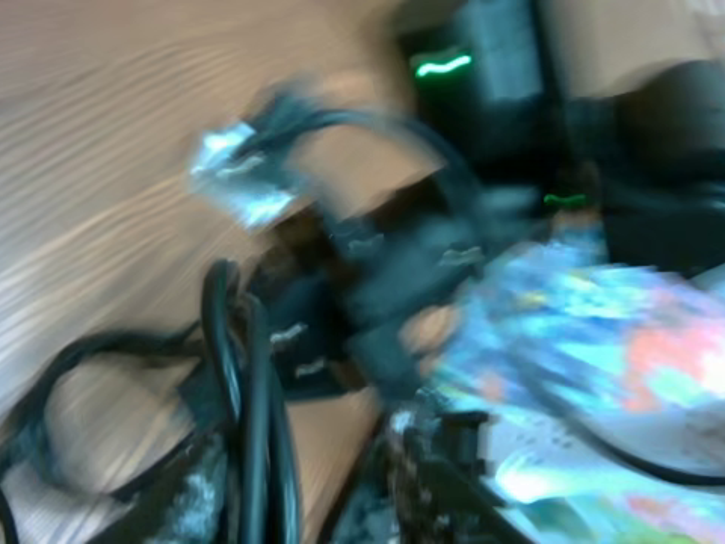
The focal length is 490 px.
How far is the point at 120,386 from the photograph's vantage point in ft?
1.26

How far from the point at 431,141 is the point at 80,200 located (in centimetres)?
34.1

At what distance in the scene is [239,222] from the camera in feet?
1.76

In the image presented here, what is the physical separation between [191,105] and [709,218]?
503mm

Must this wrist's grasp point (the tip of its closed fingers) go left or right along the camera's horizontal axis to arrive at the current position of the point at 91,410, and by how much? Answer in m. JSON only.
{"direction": "left", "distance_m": 0.202}

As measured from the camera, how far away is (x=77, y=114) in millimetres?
433

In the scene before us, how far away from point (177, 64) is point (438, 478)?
586 millimetres

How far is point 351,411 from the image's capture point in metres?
0.57

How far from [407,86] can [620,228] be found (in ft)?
0.33

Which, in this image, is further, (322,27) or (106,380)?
(322,27)

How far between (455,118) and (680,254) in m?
0.10

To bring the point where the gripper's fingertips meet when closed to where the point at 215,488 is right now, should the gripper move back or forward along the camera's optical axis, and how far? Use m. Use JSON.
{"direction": "back", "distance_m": 0.024}

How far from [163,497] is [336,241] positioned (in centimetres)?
15.7

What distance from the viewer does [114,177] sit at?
0.44m

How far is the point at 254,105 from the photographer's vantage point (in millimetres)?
619

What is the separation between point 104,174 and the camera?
43.4 centimetres

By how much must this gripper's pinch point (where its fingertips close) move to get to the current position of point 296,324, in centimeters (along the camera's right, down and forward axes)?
(-2.0, -1.2, 11.3)

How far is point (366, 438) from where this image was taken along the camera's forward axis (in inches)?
22.72

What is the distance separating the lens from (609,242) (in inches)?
8.17

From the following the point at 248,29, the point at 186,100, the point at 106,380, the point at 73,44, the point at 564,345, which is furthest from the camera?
the point at 564,345

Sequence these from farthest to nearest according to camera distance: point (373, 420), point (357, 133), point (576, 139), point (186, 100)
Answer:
point (357, 133) > point (373, 420) > point (186, 100) > point (576, 139)

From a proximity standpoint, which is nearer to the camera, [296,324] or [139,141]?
[296,324]

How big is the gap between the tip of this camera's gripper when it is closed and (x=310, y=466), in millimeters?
444

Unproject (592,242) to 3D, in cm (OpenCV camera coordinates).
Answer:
(9.5, -1.2, 21.1)

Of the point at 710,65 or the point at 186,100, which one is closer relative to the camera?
the point at 710,65

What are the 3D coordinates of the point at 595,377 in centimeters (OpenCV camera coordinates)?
(48.7, 22.0, 106.5)

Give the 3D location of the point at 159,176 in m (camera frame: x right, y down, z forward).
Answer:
(-0.204, -0.096, 0.478)
